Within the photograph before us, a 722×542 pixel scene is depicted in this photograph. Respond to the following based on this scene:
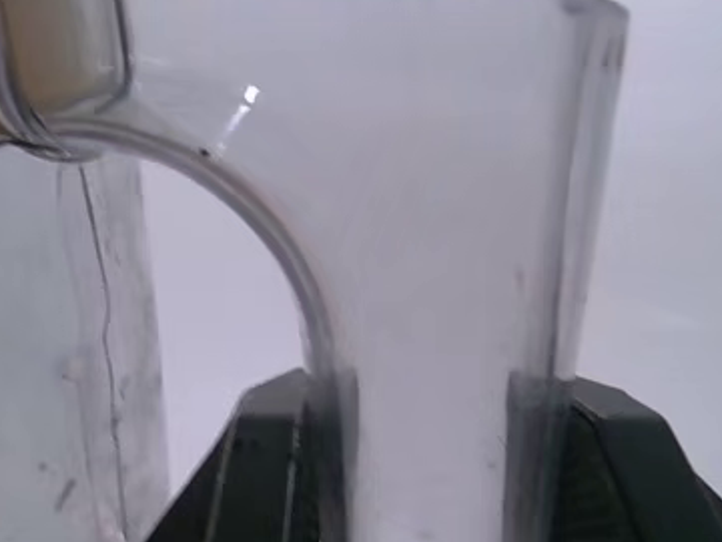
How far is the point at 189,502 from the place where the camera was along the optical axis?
6.7 cm

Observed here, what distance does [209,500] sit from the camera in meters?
0.067

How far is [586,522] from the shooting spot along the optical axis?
73 millimetres

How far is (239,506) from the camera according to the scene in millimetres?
66

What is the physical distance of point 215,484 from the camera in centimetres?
6.9

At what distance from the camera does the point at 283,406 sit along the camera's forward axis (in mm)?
79

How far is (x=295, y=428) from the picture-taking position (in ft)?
0.247

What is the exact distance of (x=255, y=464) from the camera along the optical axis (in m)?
0.070
